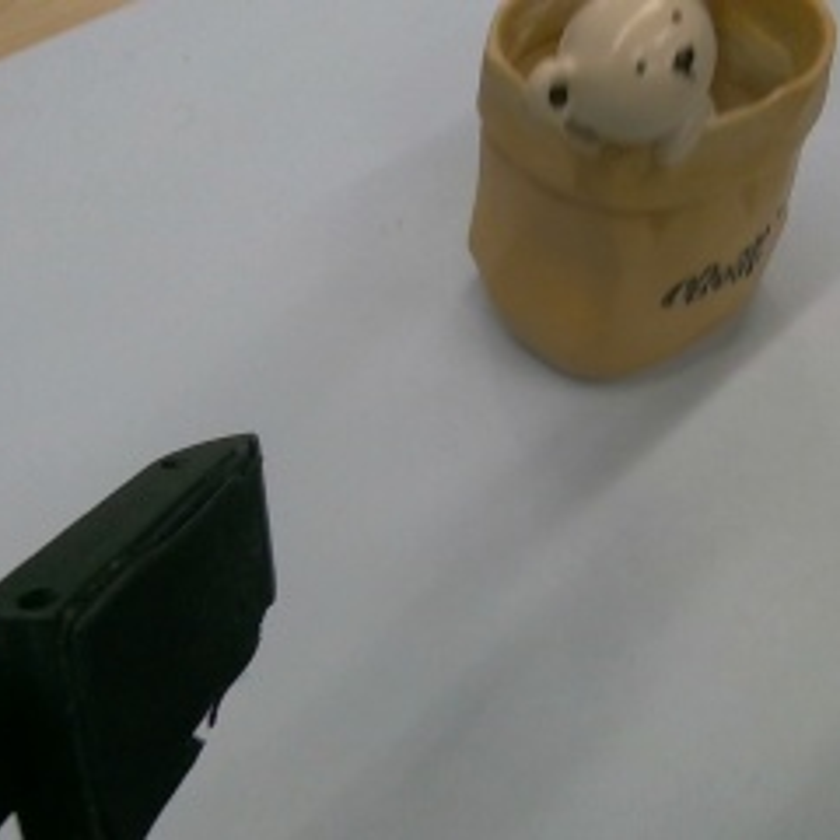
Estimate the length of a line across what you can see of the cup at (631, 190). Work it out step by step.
True size: about 7.4 cm
Opposite edges: (477, 190), (789, 190)
Apparent size = 789 - 477 = 312 px
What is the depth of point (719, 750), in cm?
16.0
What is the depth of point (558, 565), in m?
0.182
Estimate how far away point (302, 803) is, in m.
0.156
